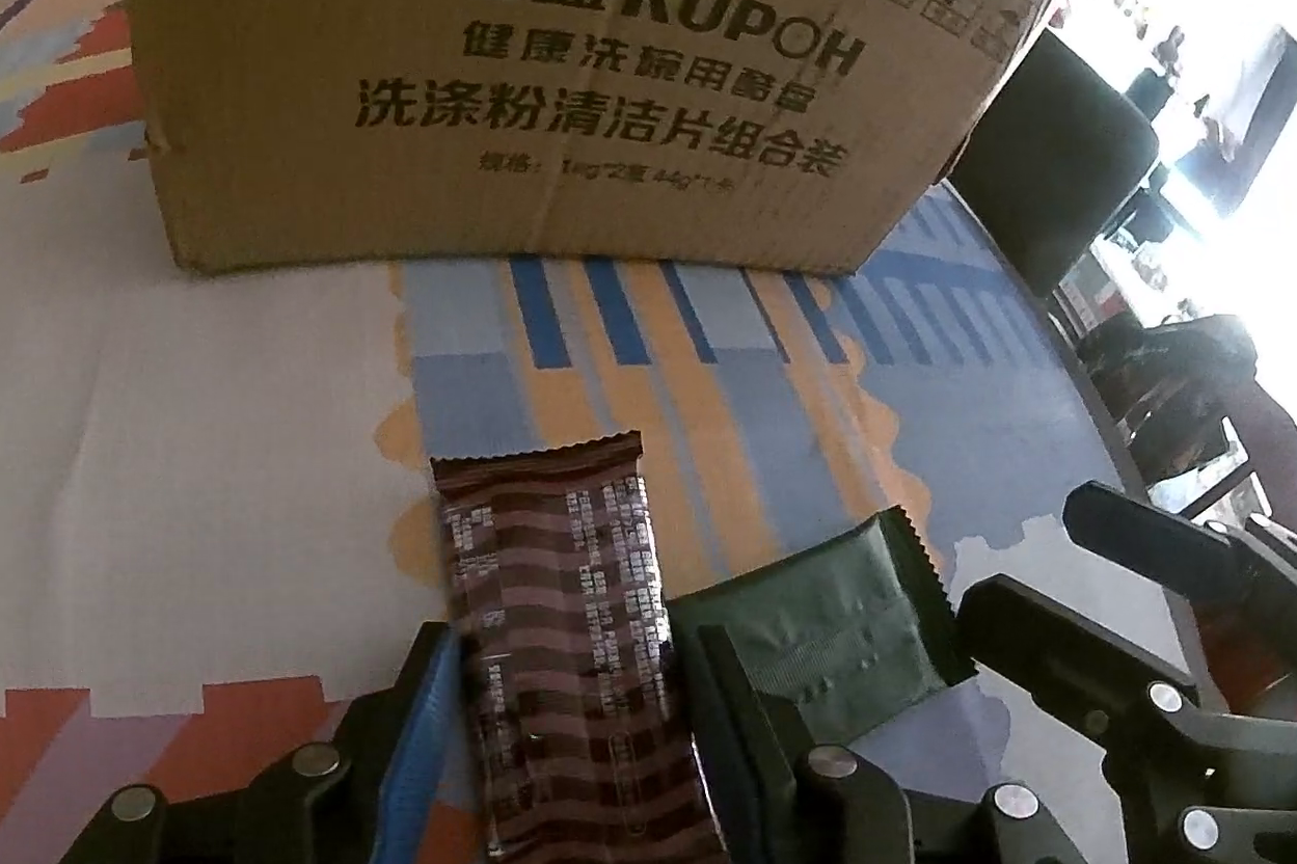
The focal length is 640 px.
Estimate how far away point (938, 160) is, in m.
0.161
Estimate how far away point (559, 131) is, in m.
0.139
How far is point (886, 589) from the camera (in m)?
0.151
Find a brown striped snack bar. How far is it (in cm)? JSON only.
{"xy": [599, 817], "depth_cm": 10.7}
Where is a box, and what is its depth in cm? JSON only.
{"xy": [628, 16], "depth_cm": 11.1}
